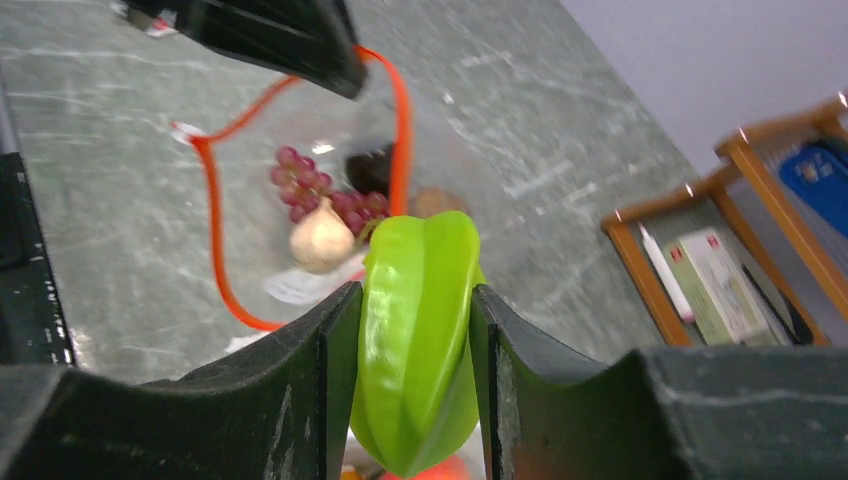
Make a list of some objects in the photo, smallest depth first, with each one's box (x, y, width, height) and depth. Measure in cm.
1. garlic bulb: [290, 197, 65, 77], 33.3 cm
2. red grape bunch: [270, 147, 118, 90], 35.6 cm
3. blue plastic object: [779, 139, 69, 99], 35.8 cm
4. wooden rack: [601, 90, 247, 256], 37.0 cm
5. white orange-rimmed basket: [175, 47, 354, 284], 40.0 cm
6. black avocado: [345, 144, 49, 54], 41.3 cm
7. white green box: [663, 228, 108, 117], 42.6 cm
8. white marker: [639, 224, 56, 99], 45.0 cm
9. brown potato: [410, 187, 60, 31], 45.4 cm

